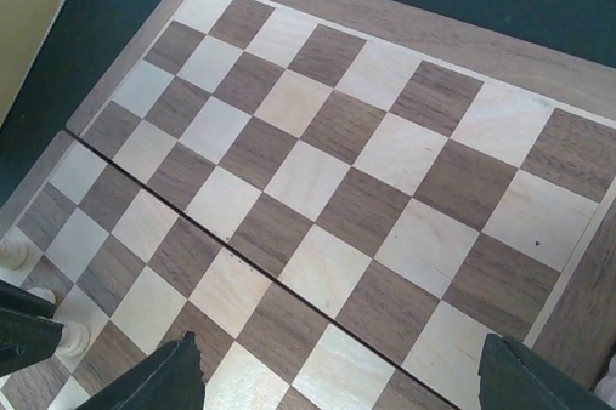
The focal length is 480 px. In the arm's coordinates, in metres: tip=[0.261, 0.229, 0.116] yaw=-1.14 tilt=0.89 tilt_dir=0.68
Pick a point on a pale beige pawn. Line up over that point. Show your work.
Pale beige pawn: at (9, 252)
Spot straight below the gripper: (406, 380)
Offset right in the picture ~ -0.200 m
Offset up in the picture ~ 0.062 m
Picture right, in the arm's axes = (cos(yaw), sin(yaw)) = (cos(-1.14), sin(-1.14)) = (0.418, -0.909)
Picture up, in the arm's axes = (-sin(yaw), cos(yaw)) = (0.909, 0.418)
Move = offset right * picture right + offset up * picture up = -0.200 * (0.418, -0.909) + 0.062 * (0.909, 0.418) = (-0.027, 0.208) m
New position = tip + move = (0.261, 0.229) + (-0.027, 0.208) = (0.234, 0.437) m
Length of the move = sqrt((-0.027)**2 + 0.208**2) = 0.210 m
Already lined up (within 0.02 m)? 0.210 >= 0.02, so no
